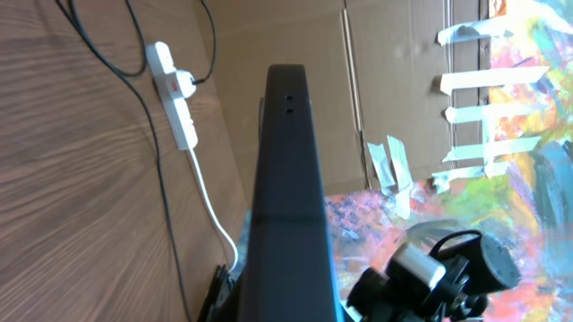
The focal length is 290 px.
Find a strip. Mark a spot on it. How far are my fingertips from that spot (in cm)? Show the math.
Where the fingertips would meet: at (284, 264), depth ≈ 9.5 cm
Strip: at (500, 76), depth ≈ 91.9 cm
Forward = object depth - fingertip depth = 91.9 - 9.5 = 82.4 cm
Right of the fingertips ≈ 68.0 cm
Down from the fingertips ≈ -30.5 cm
Total distance = √(forward² + right² + down²) = √(82.4² + 68.0² + (-30.5)²) = 111.1 cm
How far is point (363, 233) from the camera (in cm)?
111.3
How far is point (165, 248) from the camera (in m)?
0.468
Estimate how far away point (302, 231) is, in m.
0.061
